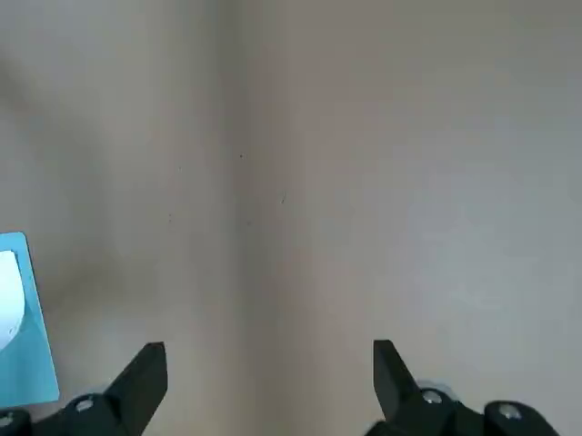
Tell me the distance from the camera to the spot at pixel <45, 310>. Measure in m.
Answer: 0.61 metres.
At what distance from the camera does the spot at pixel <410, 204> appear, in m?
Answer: 0.59 metres.
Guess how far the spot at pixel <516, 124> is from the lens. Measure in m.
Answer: 0.57 metres.
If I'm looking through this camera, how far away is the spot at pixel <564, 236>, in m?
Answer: 0.58 metres.
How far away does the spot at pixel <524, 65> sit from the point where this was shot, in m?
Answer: 0.56 metres.
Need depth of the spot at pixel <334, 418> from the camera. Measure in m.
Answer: 0.62 metres.
